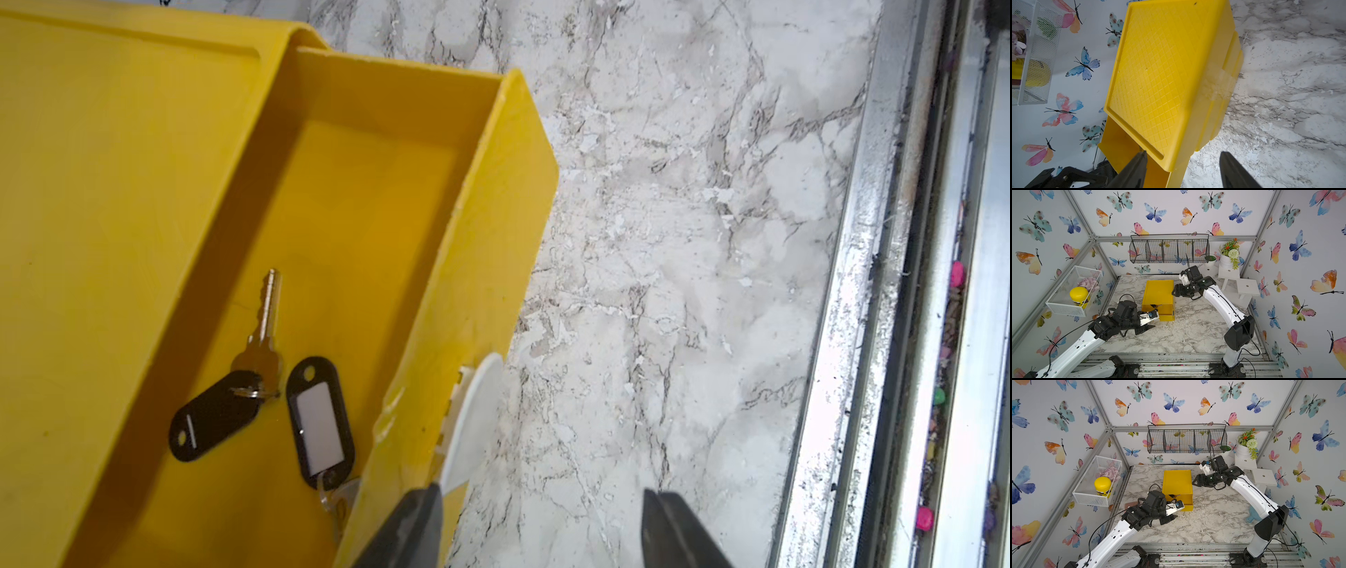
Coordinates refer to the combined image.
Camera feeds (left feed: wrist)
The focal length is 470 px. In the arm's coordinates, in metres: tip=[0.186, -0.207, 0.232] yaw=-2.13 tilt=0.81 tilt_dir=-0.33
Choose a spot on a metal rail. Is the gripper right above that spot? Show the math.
Metal rail: pixel (888, 253)
Spot straight below the gripper: (620, 439)
Gap right in the image ~ 0.177 m
Gap up in the image ~ 0.106 m
Image right, in the arm's axes = (cos(yaw), sin(yaw)) = (cos(-2.13), sin(-2.13)) = (-0.531, -0.848)
Image up, in the arm's axes = (-sin(yaw), cos(yaw)) = (0.848, -0.531)
Move = gap right * image right + gap up * image up = 0.177 * (-0.531, -0.848) + 0.106 * (0.848, -0.531) = (-0.004, -0.206) m
Target = tip + move = (0.186, -0.207) + (-0.004, -0.206) = (0.182, -0.413) m
Length of the move = sqrt((-0.004)**2 + (-0.206)**2) = 0.206 m
Lined up (within 0.02 m)? 0.206 >= 0.02, so no
